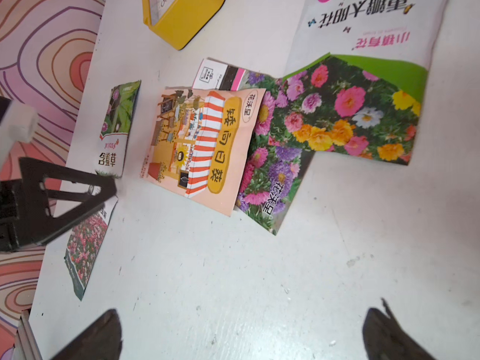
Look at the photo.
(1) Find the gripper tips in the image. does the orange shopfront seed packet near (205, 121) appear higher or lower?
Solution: higher
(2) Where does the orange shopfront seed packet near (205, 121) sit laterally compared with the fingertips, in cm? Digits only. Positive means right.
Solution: -5
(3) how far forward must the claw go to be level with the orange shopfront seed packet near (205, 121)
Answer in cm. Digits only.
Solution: 21
